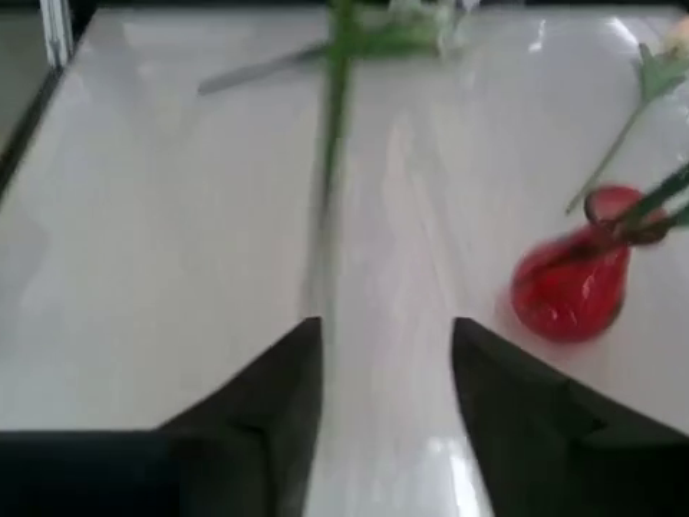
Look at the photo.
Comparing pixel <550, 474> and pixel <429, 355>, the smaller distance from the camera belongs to pixel <550, 474>.
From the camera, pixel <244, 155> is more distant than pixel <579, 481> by 35.1cm.
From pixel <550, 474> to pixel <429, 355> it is 24.3cm.
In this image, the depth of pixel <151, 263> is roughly 34.0cm.
